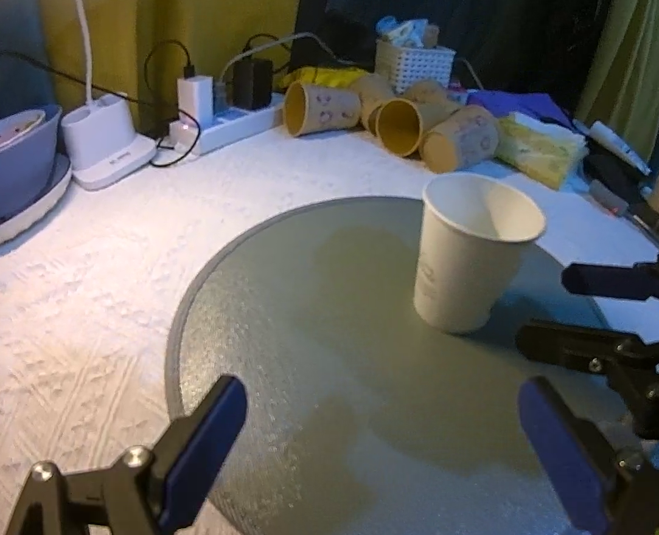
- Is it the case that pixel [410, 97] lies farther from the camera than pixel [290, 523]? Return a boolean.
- true
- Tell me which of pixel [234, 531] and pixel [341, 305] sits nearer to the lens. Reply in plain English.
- Going with pixel [234, 531].
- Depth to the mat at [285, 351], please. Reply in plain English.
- Maybe 8.3 inches.
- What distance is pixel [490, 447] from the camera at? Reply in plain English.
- Pixel [490, 447] sits about 6.5 inches away.
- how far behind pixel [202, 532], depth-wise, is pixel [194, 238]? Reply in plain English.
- Depth difference is 6.2 inches.
